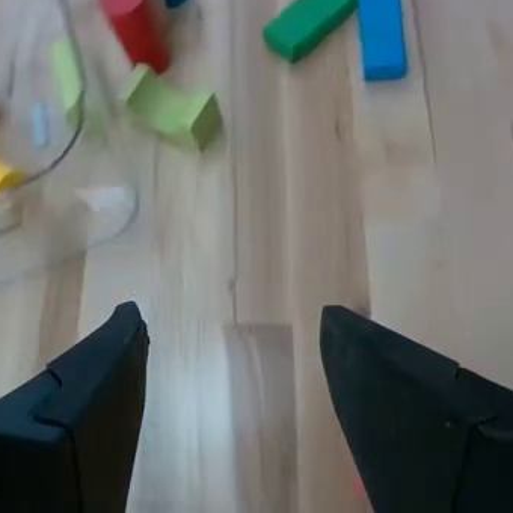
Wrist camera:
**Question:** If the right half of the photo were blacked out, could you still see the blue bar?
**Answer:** no

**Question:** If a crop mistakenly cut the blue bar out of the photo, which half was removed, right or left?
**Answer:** right

